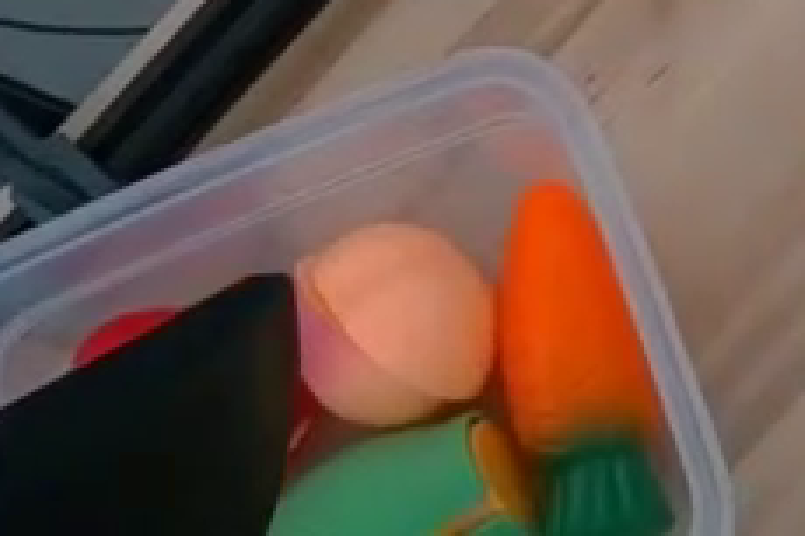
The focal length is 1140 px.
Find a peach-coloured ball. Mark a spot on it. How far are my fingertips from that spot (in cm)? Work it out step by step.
Where the fingertips would meet: pixel (679, 339), depth ~ 11.0 cm
Peach-coloured ball: pixel (400, 310), depth ~ 27.3 cm
Ahead = object depth - fingertip depth = 27.3 - 11.0 = 16.3 cm
Right of the fingertips ~ -5.2 cm
Down from the fingertips ~ 2.2 cm
Total distance = sqrt(ahead**2 + right**2 + down**2) = sqrt(16.3**2 + (-5.2)**2 + 2.2**2) = 17.3 cm
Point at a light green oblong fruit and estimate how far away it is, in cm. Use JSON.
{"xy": [400, 527], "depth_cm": 25.9}
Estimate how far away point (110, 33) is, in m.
1.36
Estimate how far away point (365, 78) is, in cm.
34.0
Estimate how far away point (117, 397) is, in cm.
7.8
